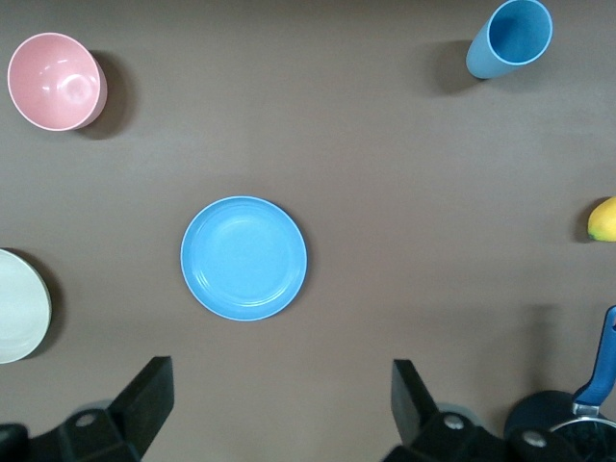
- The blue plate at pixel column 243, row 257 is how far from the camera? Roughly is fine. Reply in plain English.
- The photo places the blue plate at pixel column 243, row 257 at a depth of 24 in.
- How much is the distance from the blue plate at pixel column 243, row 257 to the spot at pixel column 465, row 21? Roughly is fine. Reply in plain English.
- The distance from the blue plate at pixel column 243, row 257 to the spot at pixel column 465, row 21 is 19 in.
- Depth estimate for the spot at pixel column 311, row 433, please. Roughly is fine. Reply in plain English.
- Along the camera's viewing axis, the spot at pixel column 311, row 433 is 25 in out.
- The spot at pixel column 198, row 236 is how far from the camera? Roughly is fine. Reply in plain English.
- The distance between the lens and the spot at pixel column 198, row 236 is 23 in.
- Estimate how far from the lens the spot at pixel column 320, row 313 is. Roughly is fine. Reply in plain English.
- The distance from the camera to the spot at pixel column 320, row 313 is 24 in.
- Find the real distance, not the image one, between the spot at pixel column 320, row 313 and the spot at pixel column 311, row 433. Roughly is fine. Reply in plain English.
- The spot at pixel column 320, row 313 and the spot at pixel column 311, row 433 are 9 in apart.
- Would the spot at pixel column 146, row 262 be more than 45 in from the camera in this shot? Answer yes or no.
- no
